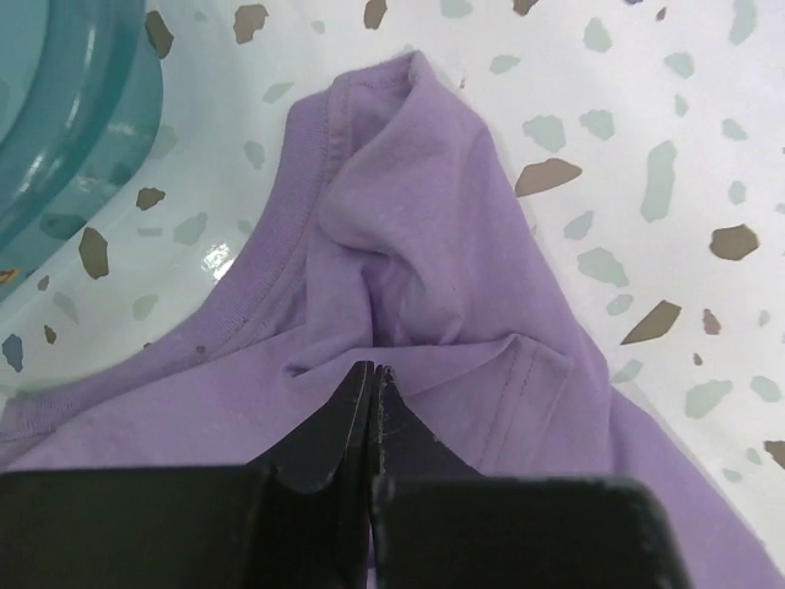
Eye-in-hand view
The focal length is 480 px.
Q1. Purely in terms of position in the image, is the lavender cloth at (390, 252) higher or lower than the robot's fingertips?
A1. higher

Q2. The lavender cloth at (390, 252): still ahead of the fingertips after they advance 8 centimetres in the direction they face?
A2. no

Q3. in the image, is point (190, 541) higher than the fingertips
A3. no

